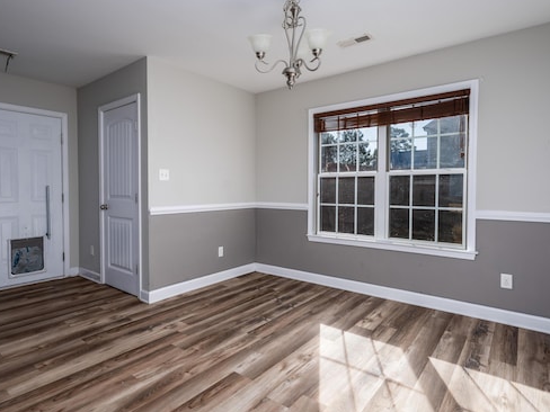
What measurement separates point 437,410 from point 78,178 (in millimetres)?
4551

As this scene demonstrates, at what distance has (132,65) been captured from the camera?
3.48m

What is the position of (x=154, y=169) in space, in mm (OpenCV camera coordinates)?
(-1268, -387, 3401)

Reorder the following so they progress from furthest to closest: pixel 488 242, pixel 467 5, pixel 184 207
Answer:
pixel 184 207
pixel 488 242
pixel 467 5

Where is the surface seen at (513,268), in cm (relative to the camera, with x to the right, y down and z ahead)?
(204, 53, 300)

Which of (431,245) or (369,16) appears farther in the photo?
(431,245)

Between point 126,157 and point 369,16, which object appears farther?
point 126,157

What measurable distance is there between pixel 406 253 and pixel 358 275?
0.59 m

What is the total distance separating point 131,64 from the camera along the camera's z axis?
3489mm

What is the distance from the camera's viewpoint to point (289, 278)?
440cm

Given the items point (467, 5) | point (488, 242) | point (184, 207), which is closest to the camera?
point (467, 5)

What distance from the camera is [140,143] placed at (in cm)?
339

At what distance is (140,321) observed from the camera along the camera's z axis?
293 cm

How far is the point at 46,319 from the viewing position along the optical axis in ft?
9.58

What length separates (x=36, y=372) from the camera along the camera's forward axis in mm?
2083

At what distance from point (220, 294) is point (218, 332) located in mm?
984

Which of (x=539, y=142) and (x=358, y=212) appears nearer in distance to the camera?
(x=539, y=142)

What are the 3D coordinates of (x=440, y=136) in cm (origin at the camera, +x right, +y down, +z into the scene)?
(161, -68, 335)

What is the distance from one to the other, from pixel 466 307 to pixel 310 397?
203cm

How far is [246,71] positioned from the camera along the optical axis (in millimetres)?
3760

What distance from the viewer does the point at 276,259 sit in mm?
4563

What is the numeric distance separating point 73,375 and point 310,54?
3.32m

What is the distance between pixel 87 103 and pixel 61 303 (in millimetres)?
2477
